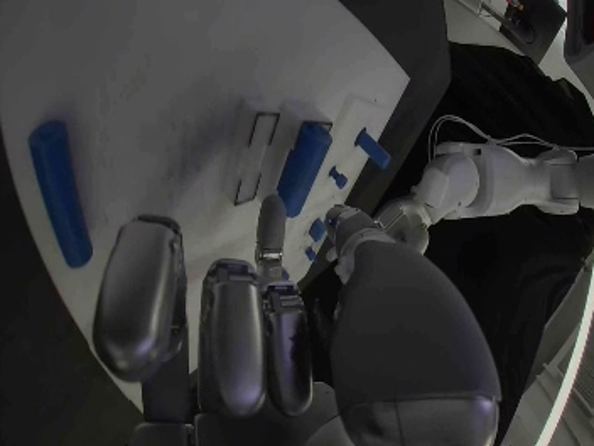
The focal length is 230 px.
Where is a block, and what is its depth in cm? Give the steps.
Pixel: (302, 168)
Edges: (287, 160), (317, 173)
Size in the image = √((317 - 287)² + (173 - 160)²) = 33 px
Physical size ≈ 2.2 cm
Depth = focal length · physical size / size in the image = 230 · 2.2 / 33 = 15.3 cm
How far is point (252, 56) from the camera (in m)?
0.097
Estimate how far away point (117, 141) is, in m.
0.070
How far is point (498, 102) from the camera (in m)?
0.913
